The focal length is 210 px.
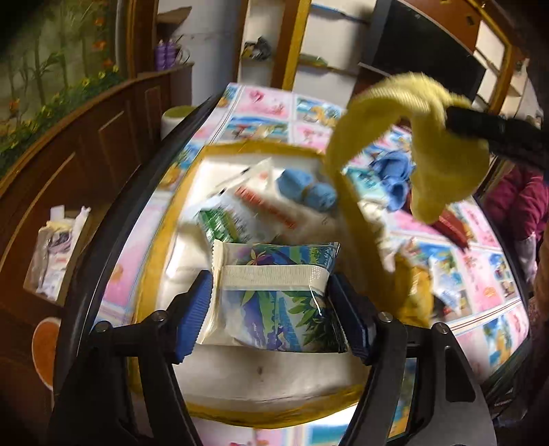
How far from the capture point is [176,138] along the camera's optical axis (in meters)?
0.324

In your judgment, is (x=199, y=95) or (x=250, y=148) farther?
(x=199, y=95)

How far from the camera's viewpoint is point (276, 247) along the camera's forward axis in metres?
0.117

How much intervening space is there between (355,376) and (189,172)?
262mm

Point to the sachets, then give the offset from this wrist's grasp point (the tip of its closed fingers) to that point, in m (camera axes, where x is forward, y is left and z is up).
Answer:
[247,209], offset (0.081, 0.024, 0.050)

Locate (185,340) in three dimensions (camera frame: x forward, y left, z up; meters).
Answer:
(0.068, 0.033, -0.045)

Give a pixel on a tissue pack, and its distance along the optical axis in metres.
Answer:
(274,294), 0.100 metres

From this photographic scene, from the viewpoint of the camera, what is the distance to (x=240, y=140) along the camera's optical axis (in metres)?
0.348

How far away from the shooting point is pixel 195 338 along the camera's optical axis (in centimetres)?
7.8

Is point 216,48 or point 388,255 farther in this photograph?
point 216,48

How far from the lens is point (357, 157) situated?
0.380 metres

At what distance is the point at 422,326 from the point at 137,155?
1466mm

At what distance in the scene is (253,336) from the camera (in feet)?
0.307

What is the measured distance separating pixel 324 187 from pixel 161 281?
198 mm

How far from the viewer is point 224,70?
4.098 ft

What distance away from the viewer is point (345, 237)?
21.6cm

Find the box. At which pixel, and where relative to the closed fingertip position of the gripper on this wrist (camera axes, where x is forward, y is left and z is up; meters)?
(161, 247), offset (0.026, 0.091, 0.016)

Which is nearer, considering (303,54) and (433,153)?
(433,153)

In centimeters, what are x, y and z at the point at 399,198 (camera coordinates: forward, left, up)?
(29.1, -20.3, 4.2)

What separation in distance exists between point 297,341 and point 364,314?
36 mm
